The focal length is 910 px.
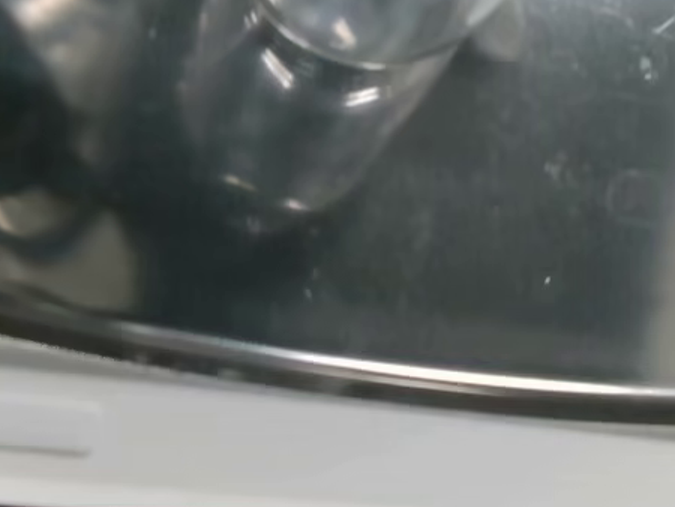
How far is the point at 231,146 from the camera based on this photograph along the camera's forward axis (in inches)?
6.06

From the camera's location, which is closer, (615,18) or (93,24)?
(93,24)

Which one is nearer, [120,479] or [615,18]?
[120,479]

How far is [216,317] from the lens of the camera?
0.147 metres

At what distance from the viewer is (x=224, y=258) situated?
0.490 feet

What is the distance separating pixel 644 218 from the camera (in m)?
0.169

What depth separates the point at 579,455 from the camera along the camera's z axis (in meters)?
0.170

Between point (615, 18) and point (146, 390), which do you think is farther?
point (615, 18)

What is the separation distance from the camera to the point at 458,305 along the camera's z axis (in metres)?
0.157

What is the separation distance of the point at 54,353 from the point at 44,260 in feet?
0.061

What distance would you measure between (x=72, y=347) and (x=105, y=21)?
2.16 inches

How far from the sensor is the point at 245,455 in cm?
15.7

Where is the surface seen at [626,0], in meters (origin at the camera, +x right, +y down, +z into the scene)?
(0.057, -0.050, 0.179)

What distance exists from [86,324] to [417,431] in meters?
0.061

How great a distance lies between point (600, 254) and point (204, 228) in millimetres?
71

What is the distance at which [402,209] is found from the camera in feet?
0.521

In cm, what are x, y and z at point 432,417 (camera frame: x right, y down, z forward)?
(1.7, 2.9, 16.5)

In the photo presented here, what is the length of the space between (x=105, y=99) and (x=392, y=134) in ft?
0.160

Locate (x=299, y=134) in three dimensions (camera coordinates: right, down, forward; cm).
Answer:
(-0.7, -2.1, 15.7)

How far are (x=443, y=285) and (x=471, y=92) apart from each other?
0.122 feet

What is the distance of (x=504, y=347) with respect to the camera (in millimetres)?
157
